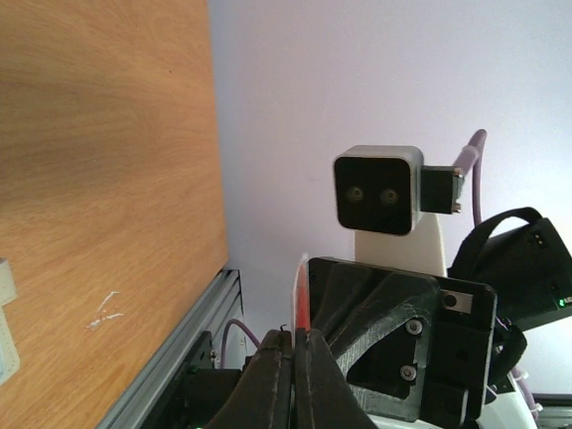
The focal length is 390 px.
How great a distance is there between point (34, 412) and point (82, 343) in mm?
54

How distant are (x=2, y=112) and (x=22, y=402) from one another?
0.164m

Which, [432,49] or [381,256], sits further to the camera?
[432,49]

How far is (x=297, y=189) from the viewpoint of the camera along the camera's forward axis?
68.8 centimetres

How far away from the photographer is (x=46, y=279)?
0.244 m

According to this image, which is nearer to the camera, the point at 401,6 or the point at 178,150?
the point at 178,150

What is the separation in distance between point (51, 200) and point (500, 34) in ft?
2.208

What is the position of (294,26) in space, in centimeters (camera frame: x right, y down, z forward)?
(1.4, -30.9, 63.4)

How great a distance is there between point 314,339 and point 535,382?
2.752 feet

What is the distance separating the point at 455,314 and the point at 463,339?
0.038 feet

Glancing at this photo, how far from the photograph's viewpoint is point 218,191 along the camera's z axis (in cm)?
63.3

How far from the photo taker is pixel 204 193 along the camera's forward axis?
562mm

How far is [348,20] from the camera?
0.627 metres

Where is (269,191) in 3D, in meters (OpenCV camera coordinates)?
(-0.029, -0.041, 0.692)

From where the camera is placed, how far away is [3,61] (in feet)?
0.709

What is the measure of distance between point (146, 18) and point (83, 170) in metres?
0.199

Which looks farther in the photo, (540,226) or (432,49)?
(432,49)

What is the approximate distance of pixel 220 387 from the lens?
1.372ft

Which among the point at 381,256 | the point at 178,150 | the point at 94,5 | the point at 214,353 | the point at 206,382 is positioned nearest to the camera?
the point at 381,256

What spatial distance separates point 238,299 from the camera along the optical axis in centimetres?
73.7

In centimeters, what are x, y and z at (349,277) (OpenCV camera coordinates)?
(3.1, 3.1, 19.1)

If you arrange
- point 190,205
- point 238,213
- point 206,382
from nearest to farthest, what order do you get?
1. point 206,382
2. point 190,205
3. point 238,213

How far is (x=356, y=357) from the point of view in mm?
139
